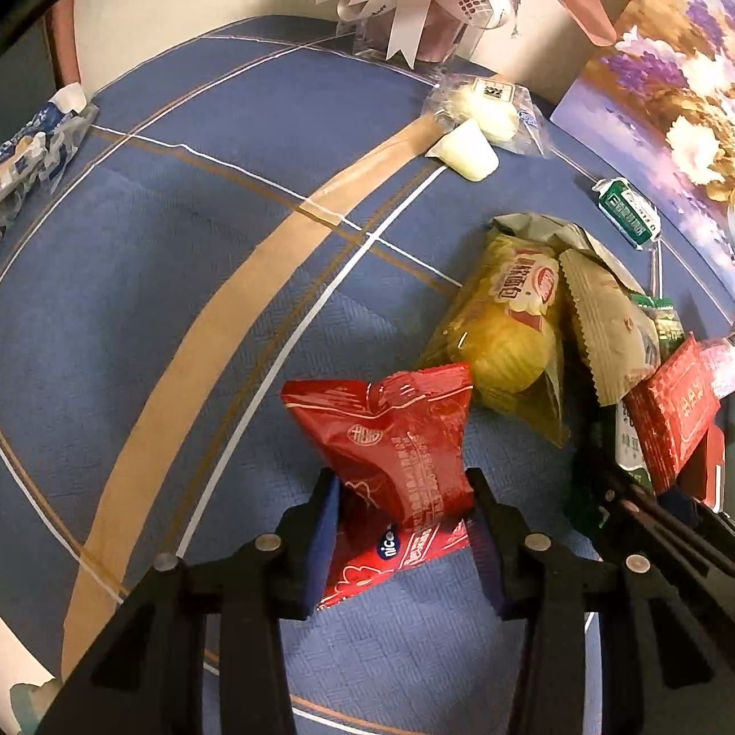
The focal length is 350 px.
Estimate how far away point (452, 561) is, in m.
0.135
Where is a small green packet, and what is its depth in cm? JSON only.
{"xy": [633, 215], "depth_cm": 21.4}
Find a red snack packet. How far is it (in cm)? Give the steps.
Location: (392, 437)
Edges: (375, 383), (389, 518)
Apparent size = sqrt((389 - 375)^2 + (518 - 383)^2) = 136 px
Actual size ≈ 4.1 cm
Depth = focal length * actual size / apparent size = 350 * 4.1 / 136 = 10.6 cm
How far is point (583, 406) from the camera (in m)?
0.171
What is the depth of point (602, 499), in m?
0.130
